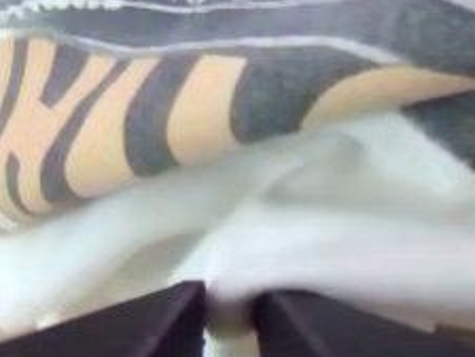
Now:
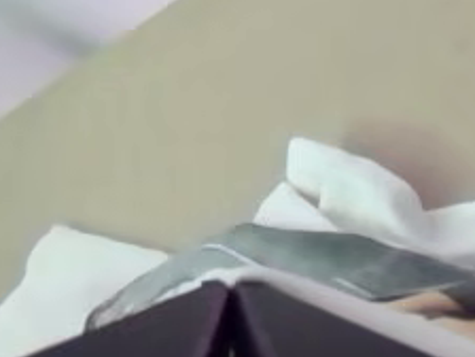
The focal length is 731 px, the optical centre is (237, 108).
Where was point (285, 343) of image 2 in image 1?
on the gripper
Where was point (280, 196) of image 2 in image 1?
out of view
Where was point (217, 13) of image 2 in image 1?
out of view
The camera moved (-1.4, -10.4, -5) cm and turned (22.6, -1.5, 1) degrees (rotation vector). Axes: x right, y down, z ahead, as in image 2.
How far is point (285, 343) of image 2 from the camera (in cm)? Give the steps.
Same point in image 1: it moves with the camera, so can't triangulate
Estimated depth ≈ 7.0 cm
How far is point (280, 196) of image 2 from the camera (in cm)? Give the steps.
Same point in image 1: out of view, so can't triangulate
Estimated depth ≈ 33.1 cm
